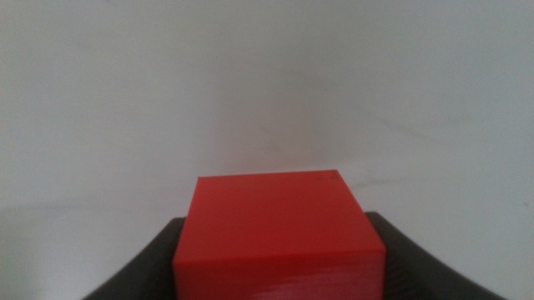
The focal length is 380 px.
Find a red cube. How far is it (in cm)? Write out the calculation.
Position in the image: (280, 242)
Edges: (181, 235), (377, 235)
Span in the image = 377 - 181 = 196 px
True span: about 5.3 cm
Distance from the camera = focal length * true span / span in the image = 380 * 5.3 / 196 = 10.3 cm
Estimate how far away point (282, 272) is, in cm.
9.2
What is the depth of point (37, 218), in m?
0.173
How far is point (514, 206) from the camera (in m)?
0.186
